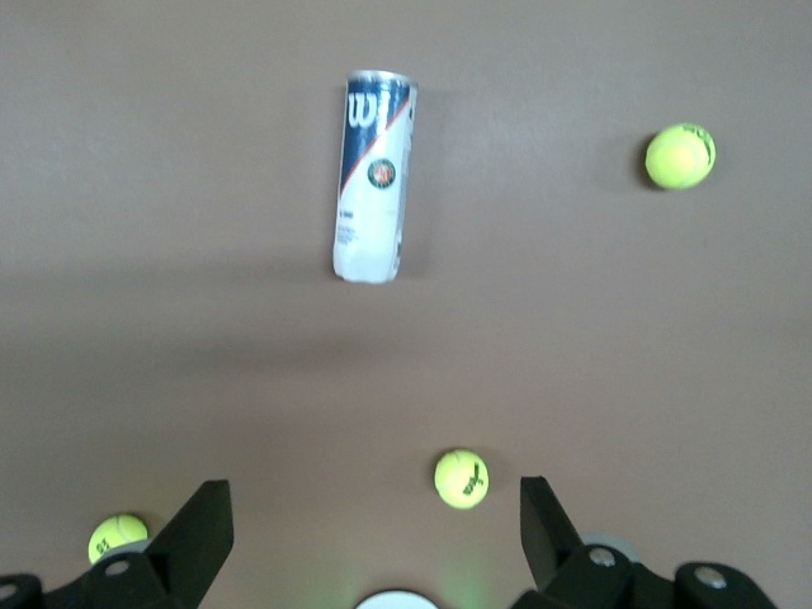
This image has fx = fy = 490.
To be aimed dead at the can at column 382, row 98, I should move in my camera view up.
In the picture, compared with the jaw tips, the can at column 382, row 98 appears higher.
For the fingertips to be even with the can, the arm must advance 34.8cm.
